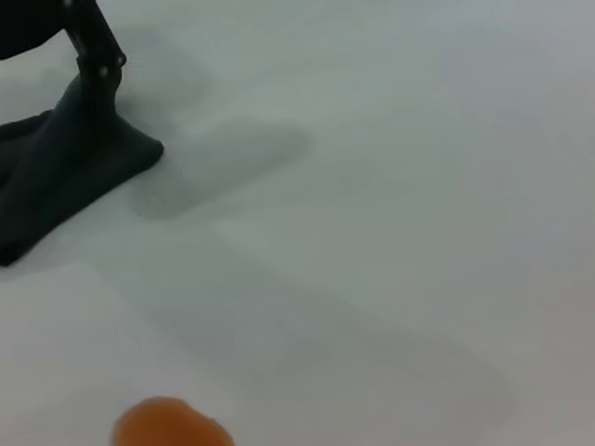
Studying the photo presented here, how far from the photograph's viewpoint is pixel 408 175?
495mm

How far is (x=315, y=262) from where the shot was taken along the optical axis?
0.45 m

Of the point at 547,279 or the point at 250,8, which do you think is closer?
the point at 547,279

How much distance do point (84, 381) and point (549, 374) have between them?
18.8 centimetres

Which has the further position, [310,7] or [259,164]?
[310,7]

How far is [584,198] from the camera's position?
482mm

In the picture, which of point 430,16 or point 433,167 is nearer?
point 433,167

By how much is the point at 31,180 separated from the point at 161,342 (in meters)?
0.11

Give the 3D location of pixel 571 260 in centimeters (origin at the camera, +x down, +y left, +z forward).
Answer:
(1.7, -12.4, 45.0)

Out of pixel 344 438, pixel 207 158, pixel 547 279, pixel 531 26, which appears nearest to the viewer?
pixel 344 438

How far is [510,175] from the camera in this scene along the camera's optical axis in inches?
19.48

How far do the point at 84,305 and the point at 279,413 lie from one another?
10.4cm

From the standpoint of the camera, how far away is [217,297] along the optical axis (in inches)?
16.98

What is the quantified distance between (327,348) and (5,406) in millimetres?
133

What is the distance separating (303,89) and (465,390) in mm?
221

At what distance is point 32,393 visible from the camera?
0.39 metres

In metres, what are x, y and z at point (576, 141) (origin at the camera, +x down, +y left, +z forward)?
(-0.043, -0.145, 0.515)

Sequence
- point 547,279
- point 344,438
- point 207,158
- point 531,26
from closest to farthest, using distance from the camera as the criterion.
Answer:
point 344,438, point 547,279, point 207,158, point 531,26

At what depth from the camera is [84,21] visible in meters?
0.44

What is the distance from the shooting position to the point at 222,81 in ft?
1.83

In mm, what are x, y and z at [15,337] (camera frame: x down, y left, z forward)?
(49, 121, 415)

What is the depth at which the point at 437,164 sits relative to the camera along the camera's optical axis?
0.50 metres

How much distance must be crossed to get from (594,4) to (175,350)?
0.37 meters
